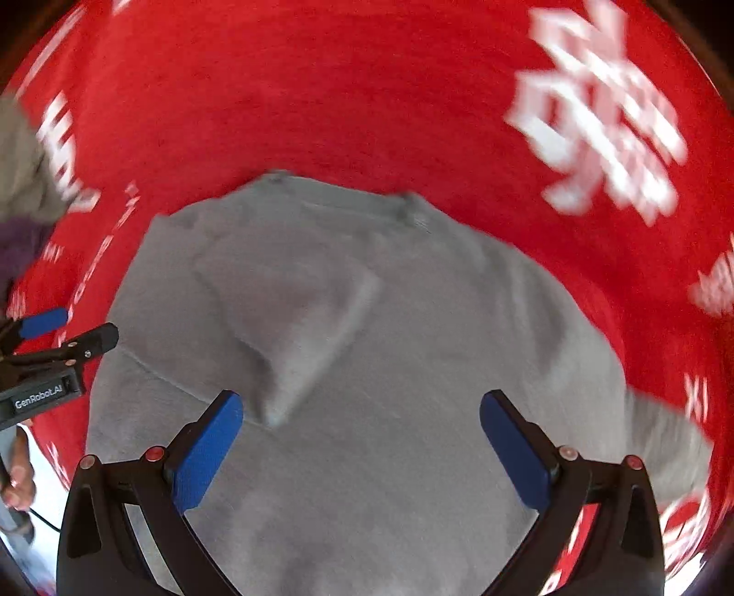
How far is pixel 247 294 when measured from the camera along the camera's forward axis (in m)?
0.208

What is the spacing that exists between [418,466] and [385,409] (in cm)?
4.9

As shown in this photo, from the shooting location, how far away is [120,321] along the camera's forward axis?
18.4 centimetres

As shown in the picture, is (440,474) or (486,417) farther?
(440,474)

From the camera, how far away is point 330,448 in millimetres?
174

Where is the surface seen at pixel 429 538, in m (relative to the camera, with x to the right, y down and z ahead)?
(0.049, 0.168, 0.148)

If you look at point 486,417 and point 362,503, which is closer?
point 486,417

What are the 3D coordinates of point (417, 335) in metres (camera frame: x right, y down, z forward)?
(0.043, 0.020, 0.209)

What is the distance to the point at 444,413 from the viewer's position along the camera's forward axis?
187 mm

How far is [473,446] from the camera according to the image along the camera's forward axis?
177mm

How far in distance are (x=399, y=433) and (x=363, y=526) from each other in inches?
3.02

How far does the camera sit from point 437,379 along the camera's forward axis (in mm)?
197

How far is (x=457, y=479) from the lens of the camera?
167 mm

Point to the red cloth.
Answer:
(367,92)

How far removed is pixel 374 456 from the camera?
174 millimetres

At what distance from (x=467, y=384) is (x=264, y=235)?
0.684 ft

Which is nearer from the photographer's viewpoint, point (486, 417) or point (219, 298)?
point (486, 417)

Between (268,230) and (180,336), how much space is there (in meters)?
0.118
